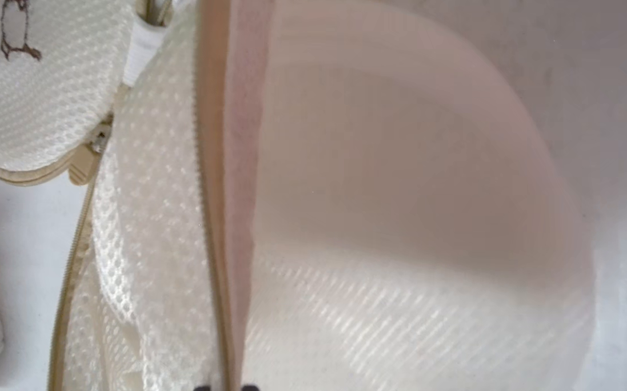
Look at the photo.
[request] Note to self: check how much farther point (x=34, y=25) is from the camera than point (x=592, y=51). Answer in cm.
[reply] 4.1cm.
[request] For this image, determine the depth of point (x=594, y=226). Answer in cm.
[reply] 12.1cm.
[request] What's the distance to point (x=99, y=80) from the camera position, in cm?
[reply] 14.9cm.
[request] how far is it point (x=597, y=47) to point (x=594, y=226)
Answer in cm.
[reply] 4.3cm.
